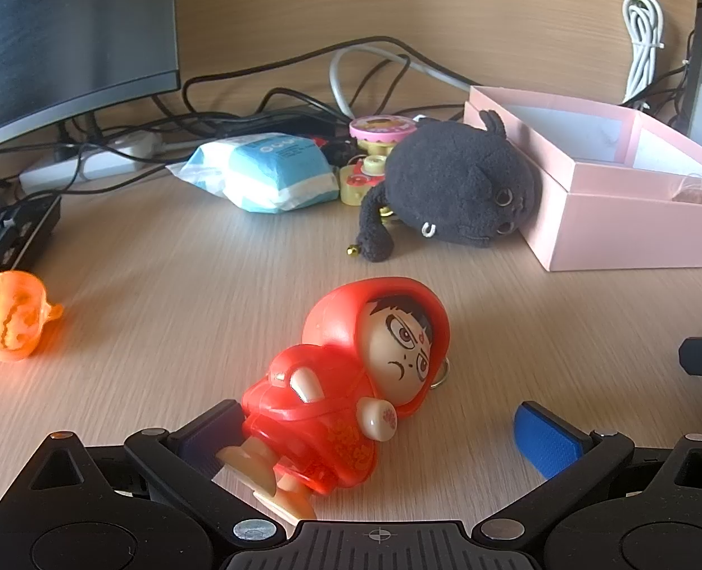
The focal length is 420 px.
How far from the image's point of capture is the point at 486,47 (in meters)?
0.382

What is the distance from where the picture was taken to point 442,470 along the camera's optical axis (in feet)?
0.406

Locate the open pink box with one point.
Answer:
[641,228]

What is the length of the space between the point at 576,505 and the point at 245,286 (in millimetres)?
175

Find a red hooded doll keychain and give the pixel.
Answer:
[343, 385]

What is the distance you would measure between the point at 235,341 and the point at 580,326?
0.502 ft

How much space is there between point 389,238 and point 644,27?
1.402 feet

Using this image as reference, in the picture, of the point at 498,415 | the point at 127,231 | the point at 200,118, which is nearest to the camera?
the point at 498,415

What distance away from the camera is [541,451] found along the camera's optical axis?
102mm

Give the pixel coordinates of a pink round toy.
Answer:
(380, 130)

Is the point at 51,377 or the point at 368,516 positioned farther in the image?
the point at 51,377

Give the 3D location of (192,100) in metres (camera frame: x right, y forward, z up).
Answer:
(-0.190, 0.440, 0.219)

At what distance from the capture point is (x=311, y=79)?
42.7 cm

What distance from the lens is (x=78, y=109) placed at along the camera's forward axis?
1.017ft

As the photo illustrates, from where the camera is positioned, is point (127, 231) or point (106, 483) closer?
point (106, 483)

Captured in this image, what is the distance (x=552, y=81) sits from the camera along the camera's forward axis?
1.273ft

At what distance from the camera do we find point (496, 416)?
0.138 meters

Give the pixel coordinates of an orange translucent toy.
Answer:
[17, 318]

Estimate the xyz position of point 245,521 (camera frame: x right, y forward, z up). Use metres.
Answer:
(-0.018, 0.062, -0.040)

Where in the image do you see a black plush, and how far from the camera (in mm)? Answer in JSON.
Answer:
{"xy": [456, 188], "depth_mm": 218}

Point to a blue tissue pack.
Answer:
(270, 172)

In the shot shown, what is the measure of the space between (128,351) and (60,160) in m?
0.362

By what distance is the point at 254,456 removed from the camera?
10.0 centimetres
